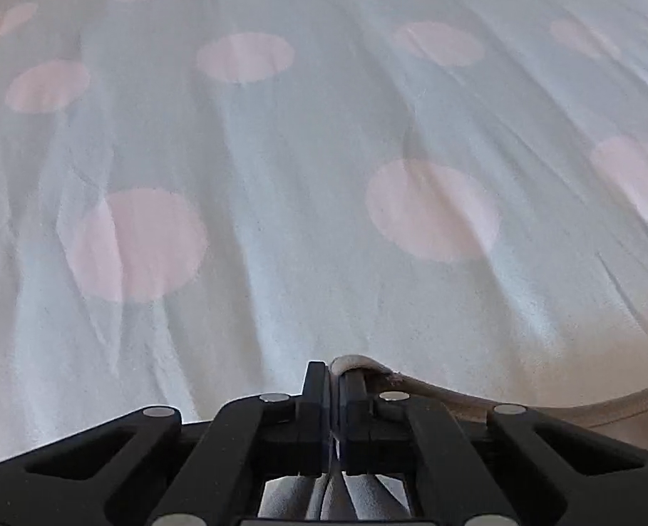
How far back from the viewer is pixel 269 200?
26.1 centimetres

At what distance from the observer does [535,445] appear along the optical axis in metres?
0.08

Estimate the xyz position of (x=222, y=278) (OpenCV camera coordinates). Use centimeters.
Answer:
(-4.4, 0.7, 23.1)

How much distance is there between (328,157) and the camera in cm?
28.1

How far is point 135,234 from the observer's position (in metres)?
0.24

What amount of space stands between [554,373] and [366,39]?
274 millimetres

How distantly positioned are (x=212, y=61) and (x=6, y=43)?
0.22 meters

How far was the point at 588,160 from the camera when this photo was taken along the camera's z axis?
290 millimetres

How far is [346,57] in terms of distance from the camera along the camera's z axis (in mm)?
349

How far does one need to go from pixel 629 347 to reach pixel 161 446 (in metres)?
0.21

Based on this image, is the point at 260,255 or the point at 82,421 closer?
the point at 82,421

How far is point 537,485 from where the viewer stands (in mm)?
69

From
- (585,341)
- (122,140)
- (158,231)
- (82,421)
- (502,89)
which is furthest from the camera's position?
(502,89)

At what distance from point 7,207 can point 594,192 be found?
329mm

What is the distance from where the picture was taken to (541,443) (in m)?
0.08

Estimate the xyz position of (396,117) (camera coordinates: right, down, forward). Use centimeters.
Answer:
(4.3, -8.6, 30.6)

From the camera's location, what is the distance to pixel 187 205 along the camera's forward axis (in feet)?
0.85

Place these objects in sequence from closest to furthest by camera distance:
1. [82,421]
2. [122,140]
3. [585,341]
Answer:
[82,421], [585,341], [122,140]

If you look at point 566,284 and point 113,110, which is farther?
point 113,110

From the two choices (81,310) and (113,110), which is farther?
(113,110)

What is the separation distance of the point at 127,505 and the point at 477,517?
48mm

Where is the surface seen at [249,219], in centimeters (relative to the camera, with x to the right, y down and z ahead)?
(-3.6, -2.1, 25.3)

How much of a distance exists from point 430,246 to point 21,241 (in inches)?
8.09
